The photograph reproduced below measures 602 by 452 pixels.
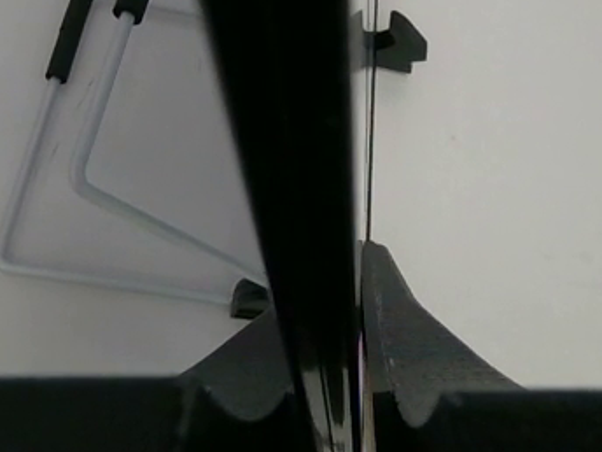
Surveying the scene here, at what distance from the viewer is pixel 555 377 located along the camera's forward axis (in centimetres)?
32.4

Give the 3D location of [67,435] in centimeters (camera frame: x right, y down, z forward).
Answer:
(-1.1, 1.0, 3.4)

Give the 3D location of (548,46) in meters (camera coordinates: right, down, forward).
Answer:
(0.148, -0.107, 0.392)

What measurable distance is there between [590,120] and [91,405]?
394mm

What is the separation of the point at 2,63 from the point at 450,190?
8.89 inches

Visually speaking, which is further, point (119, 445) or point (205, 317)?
point (205, 317)

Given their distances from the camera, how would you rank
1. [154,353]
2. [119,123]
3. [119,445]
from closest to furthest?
[119,445]
[154,353]
[119,123]

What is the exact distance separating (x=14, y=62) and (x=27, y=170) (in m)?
0.057

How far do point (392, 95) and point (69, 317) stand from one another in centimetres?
19.2

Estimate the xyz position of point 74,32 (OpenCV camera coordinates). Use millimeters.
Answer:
(-110, -95, 337)

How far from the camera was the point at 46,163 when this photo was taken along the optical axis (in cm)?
31.5

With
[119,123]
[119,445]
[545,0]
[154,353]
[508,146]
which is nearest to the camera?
[119,445]

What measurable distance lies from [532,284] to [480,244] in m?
0.033

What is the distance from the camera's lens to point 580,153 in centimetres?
37.1

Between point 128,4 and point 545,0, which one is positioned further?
point 545,0

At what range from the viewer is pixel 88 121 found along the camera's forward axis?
324 millimetres

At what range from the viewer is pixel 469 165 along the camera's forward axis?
35.5 cm

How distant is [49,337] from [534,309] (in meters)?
0.222

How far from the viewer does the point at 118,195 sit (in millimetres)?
316

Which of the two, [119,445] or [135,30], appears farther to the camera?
[135,30]

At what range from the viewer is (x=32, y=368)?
289 millimetres

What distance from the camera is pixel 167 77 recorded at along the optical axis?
0.339m

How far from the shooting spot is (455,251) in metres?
0.337
